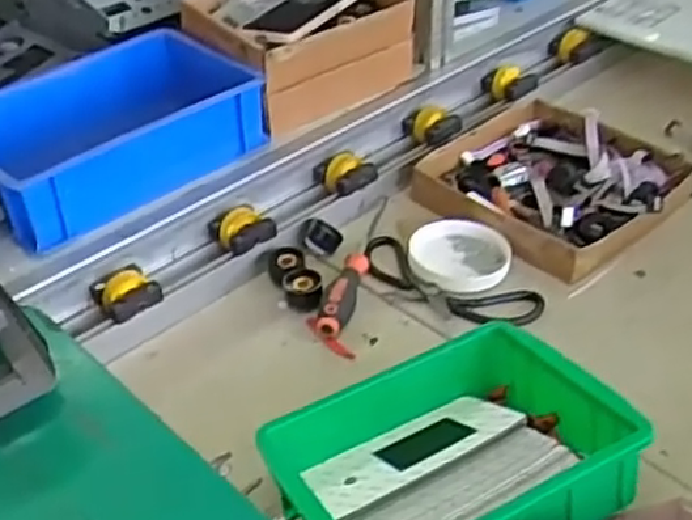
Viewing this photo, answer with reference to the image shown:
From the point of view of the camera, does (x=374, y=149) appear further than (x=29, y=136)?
Yes

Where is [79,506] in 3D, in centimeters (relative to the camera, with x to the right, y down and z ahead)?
(-18.4, 16.9, 62.3)

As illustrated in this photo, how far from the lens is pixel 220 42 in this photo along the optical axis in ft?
3.274

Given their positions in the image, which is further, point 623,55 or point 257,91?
point 623,55

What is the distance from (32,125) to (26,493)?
454mm

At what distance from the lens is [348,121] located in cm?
105.5

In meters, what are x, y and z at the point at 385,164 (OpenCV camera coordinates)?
(0.044, -0.108, 1.049)

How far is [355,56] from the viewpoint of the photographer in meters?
1.021

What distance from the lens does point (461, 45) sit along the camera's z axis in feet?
3.809

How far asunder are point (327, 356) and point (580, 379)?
24.2 centimetres

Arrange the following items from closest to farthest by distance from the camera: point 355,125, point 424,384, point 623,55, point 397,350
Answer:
1. point 424,384
2. point 397,350
3. point 355,125
4. point 623,55

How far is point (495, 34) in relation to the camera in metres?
1.205

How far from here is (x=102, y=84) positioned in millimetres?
1005

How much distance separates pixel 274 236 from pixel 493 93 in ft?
1.214

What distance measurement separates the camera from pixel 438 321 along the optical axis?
87.6 cm

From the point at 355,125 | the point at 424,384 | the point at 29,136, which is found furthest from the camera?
the point at 355,125

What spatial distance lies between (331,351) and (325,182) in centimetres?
22.5

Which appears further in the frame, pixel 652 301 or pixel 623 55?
pixel 623 55

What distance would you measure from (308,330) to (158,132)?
0.246 meters

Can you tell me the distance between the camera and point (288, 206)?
0.979m

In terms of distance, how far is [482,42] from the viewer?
3.895 ft

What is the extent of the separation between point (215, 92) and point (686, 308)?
0.518m

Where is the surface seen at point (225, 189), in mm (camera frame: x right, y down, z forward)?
(-125, -73, 949)
